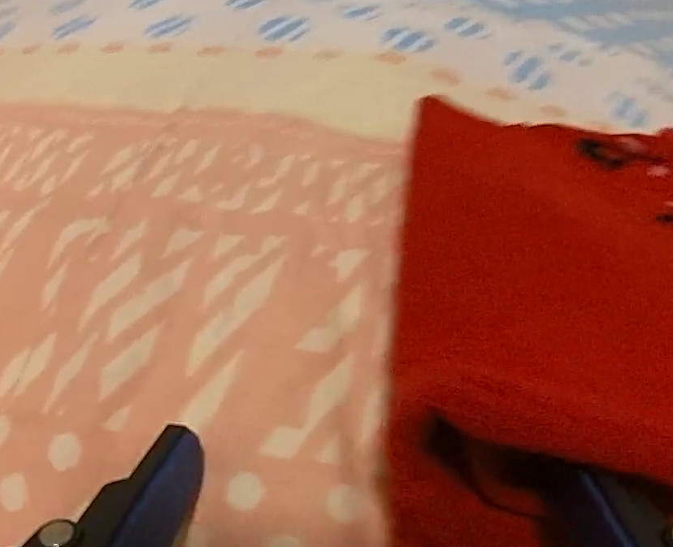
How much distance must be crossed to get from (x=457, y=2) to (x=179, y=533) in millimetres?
407

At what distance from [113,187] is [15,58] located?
0.571ft

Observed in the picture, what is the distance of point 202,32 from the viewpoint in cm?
26.9

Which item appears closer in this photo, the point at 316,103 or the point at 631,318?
the point at 631,318

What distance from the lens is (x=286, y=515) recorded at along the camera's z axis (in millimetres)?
105

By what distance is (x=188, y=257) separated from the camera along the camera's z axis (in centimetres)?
15.7

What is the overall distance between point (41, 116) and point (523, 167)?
0.22 m

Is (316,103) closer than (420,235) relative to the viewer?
No

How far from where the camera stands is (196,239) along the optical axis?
0.534 feet

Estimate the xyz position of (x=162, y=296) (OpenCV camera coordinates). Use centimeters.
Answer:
(-5.3, 0.7, 14.6)

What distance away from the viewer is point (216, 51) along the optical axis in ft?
0.83

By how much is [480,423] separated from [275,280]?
0.08 metres

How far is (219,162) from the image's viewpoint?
0.19m

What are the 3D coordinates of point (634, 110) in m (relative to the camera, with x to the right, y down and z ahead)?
(0.188, -0.107, 0.267)

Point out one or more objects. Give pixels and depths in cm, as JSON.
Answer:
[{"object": "bed", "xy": [59, 249], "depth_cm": 15.6}]

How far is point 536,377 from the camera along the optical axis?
114 millimetres

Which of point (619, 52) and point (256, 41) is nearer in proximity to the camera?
point (256, 41)

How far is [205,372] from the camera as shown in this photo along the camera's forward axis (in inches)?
5.11
